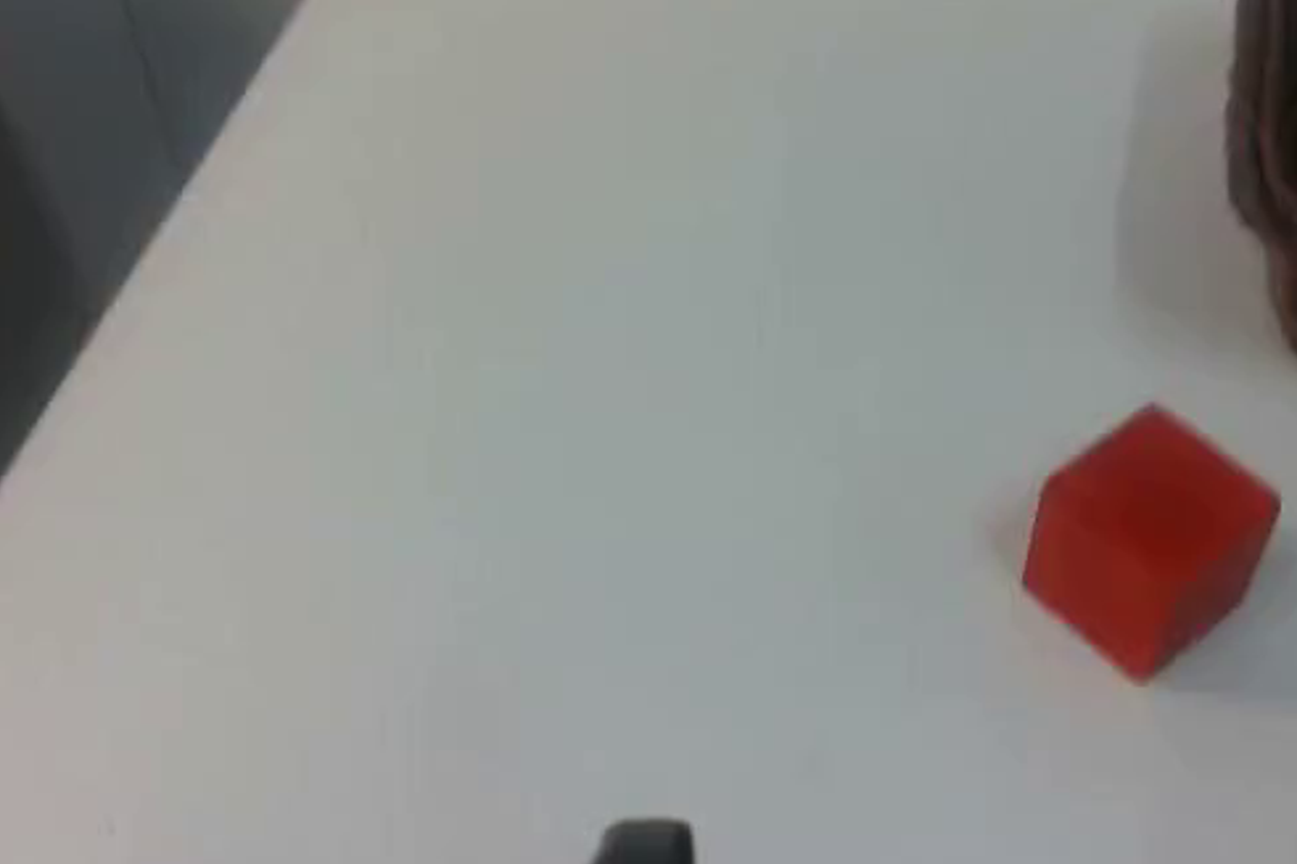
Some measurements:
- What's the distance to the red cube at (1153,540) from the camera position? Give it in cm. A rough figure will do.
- About 45 centimeters
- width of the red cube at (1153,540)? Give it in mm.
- About 68 millimeters
